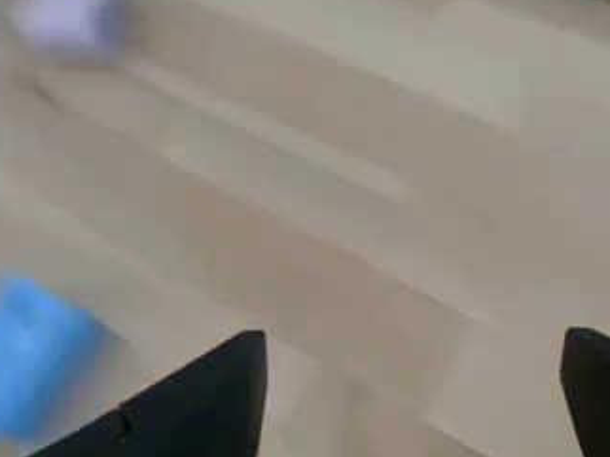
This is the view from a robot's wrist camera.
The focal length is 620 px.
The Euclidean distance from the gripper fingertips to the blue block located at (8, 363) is 20 cm.
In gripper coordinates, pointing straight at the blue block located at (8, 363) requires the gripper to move down.
